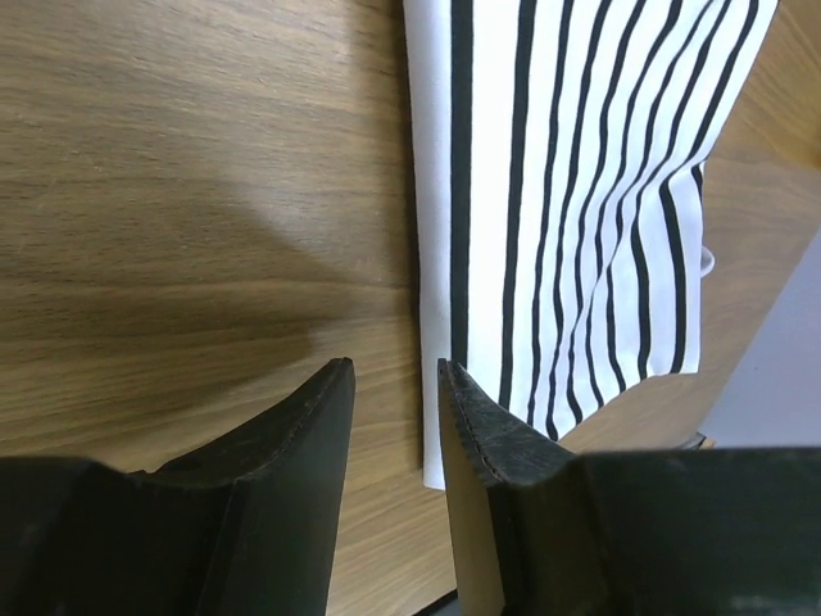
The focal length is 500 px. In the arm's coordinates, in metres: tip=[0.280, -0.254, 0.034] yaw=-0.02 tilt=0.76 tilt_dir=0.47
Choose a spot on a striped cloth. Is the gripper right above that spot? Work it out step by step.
Striped cloth: pixel (568, 116)
Going straight down, the gripper lands at: (353, 338)
Offset right in the image ~ 0.095 m
Offset up in the image ~ 0.058 m
Image right, in the arm's axes = (cos(yaw), sin(yaw)) = (cos(-0.02), sin(-0.02)) = (1.000, -0.020)
Image up, in the arm's axes = (-sin(yaw), cos(yaw)) = (0.020, 1.000)
Move = offset right * image right + offset up * image up = 0.095 * (1.000, -0.020) + 0.058 * (0.020, 1.000) = (0.096, 0.056) m
Goal = tip + move = (0.280, -0.254) + (0.096, 0.056) = (0.376, -0.198) m
Length of the move = sqrt(0.096**2 + 0.056**2) = 0.111 m
Lined up (within 0.02 m)? 0.111 >= 0.02, so no
